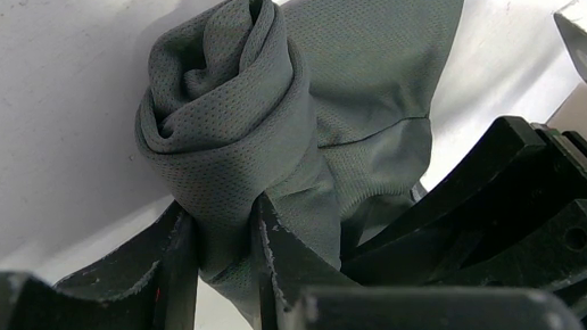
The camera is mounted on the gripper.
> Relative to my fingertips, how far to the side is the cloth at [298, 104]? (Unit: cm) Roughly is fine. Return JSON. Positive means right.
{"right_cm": 2}
